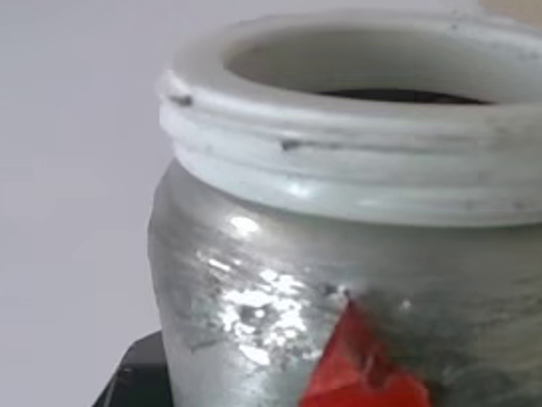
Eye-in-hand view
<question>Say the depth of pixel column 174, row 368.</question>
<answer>6.5 cm</answer>
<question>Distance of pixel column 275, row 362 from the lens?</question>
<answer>5.8 cm</answer>
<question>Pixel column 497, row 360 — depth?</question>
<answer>5.5 cm</answer>
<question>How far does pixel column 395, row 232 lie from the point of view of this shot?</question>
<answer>5.5 cm</answer>
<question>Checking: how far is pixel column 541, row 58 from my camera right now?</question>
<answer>7.0 cm</answer>
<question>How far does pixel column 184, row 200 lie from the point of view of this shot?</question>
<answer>6.4 cm</answer>
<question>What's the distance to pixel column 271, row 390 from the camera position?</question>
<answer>5.8 cm</answer>
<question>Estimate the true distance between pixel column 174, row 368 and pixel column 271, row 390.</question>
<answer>1.1 cm</answer>
